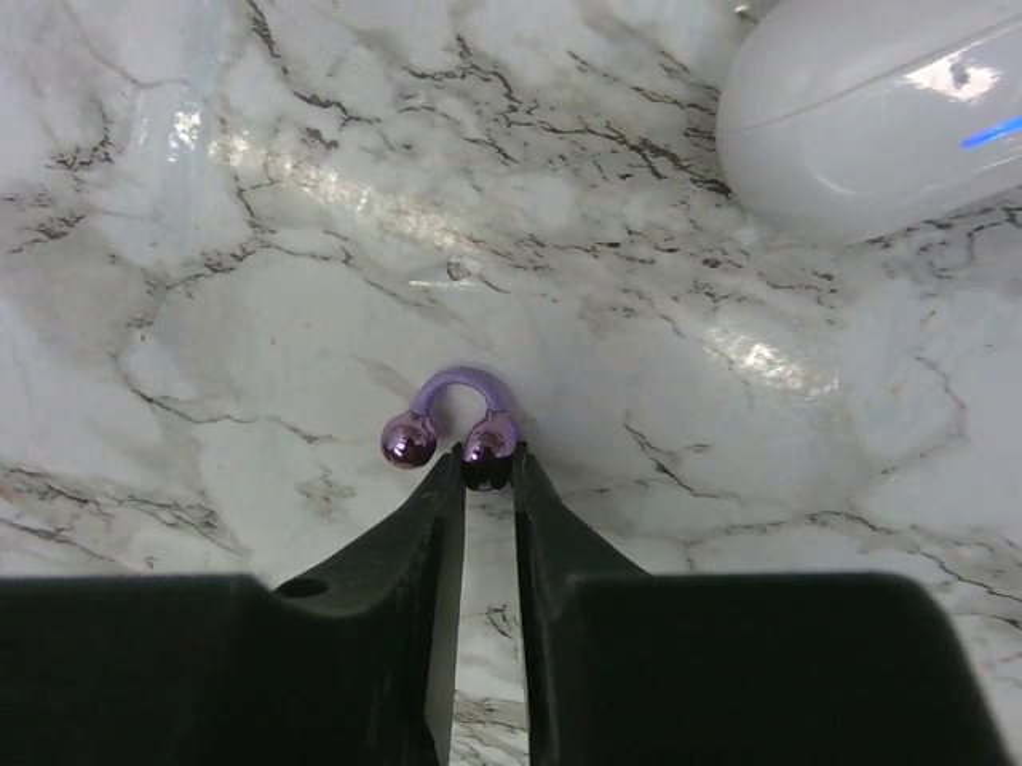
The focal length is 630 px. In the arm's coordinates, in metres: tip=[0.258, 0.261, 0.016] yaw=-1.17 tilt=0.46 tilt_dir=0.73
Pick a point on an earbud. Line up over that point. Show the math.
Earbud: pixel (409, 434)
Spot straight below the gripper: (489, 469)
Error right in the picture ≈ -0.017 m
Error up in the picture ≈ 0.011 m
Picture right, in the arm's axes = (cos(yaw), sin(yaw)) = (cos(-1.17), sin(-1.17)) = (0.390, -0.921)
Picture up, in the arm's axes = (-sin(yaw), cos(yaw)) = (0.921, 0.390)
Move = error right * picture right + error up * picture up = -0.017 * (0.390, -0.921) + 0.011 * (0.921, 0.390) = (0.004, 0.020) m
New position = tip + move = (0.258, 0.261) + (0.004, 0.020) = (0.262, 0.281) m
Length of the move = sqrt(0.004^2 + 0.020^2) = 0.02040 m
Lined up before the move (within 0.02 m)? 0.02040 >= 0.02, so no
